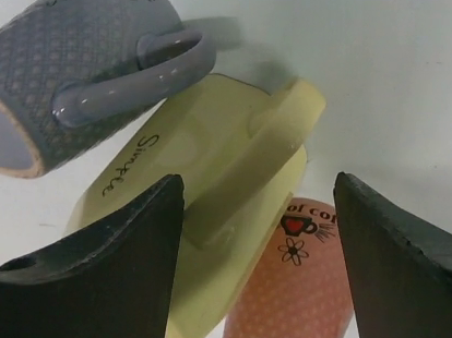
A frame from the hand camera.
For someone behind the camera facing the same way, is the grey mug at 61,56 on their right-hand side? no
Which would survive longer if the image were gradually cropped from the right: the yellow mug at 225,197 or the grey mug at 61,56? the grey mug
